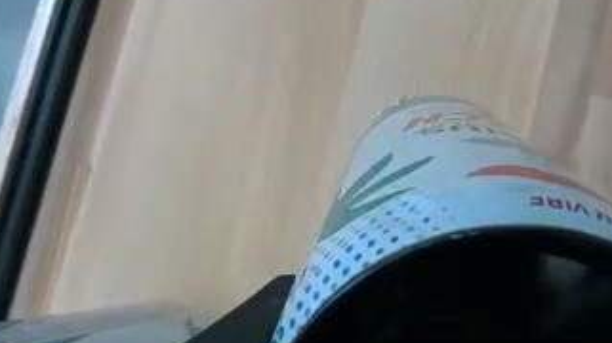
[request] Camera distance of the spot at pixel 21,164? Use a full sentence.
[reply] The spot at pixel 21,164 appears at a camera distance of 18.2 in.
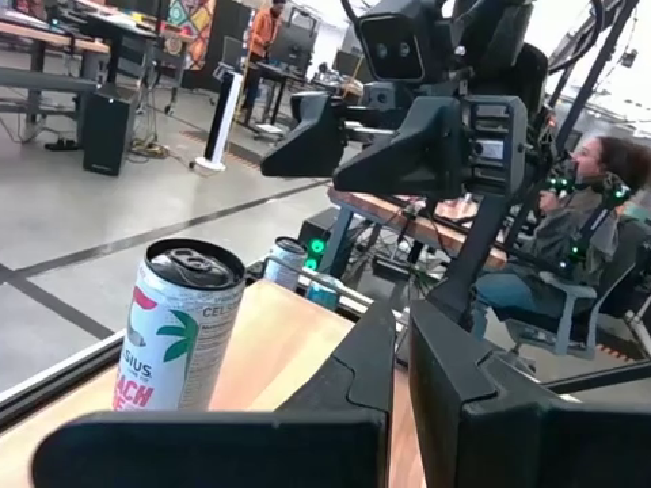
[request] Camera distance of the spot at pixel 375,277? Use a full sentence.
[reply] The spot at pixel 375,277 appears at a camera distance of 117.0 in.
